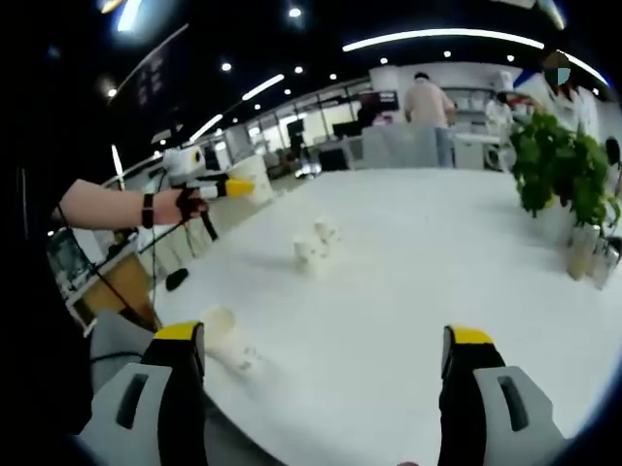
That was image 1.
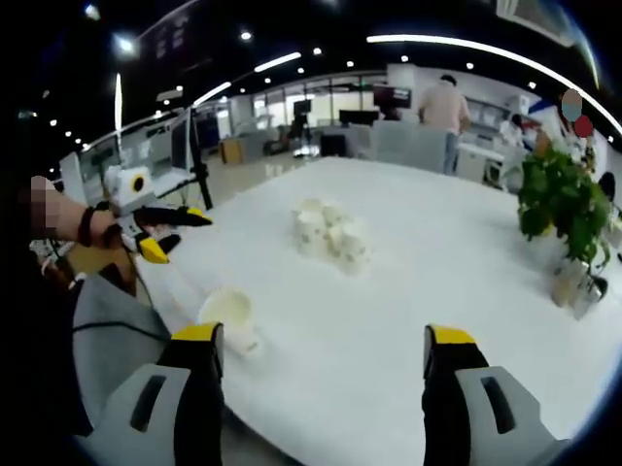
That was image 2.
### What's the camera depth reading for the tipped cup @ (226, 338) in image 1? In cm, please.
20.0 cm.

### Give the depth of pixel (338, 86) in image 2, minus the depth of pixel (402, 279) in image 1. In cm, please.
426.4 cm.

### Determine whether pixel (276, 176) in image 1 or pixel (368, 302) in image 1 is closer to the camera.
Pixel (368, 302) in image 1.

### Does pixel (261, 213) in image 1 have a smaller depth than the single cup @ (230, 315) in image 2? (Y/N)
N.

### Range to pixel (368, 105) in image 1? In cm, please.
249.9 cm.

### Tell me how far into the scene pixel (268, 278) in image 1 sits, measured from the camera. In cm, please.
45.7 cm.

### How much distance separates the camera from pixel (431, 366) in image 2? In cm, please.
7.7 cm.

